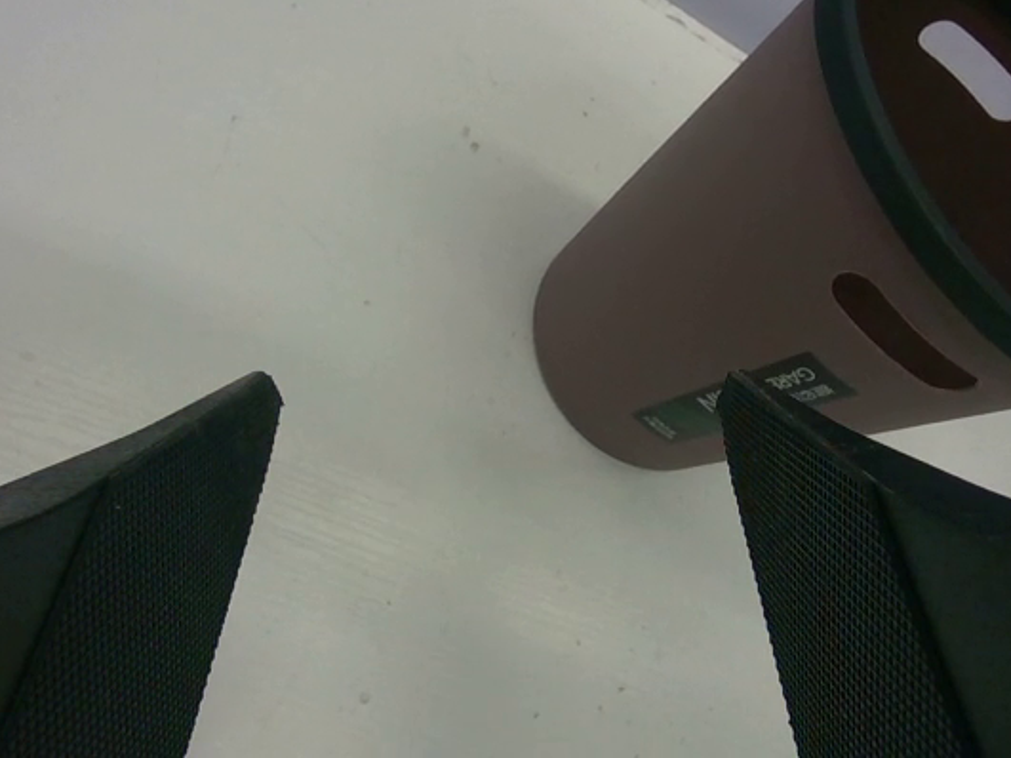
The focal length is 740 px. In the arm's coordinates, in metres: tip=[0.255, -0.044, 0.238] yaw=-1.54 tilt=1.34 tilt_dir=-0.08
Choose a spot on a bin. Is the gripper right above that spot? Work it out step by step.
Bin: at (785, 282)
Going straight down, the gripper lands at: (287, 567)
Error right in the picture ≈ 0.127 m
Error up in the picture ≈ 0.080 m
Picture right, in the arm's axes = (cos(yaw), sin(yaw)) = (cos(-1.54), sin(-1.54)) = (0.031, -1.000)
Picture up, in the arm's axes = (-sin(yaw), cos(yaw)) = (1.000, 0.031)
Move = error right × picture right + error up × picture up = 0.127 × (0.031, -1.000) + 0.080 × (1.000, 0.031) = (0.084, -0.125) m
New position = tip + move = (0.255, -0.044) + (0.084, -0.125) = (0.339, -0.169) m
Length of the move = √(0.084² + (-0.125)²) = 0.151 m
Lined up (within 0.02 m)? 0.151 ≥ 0.02, so no
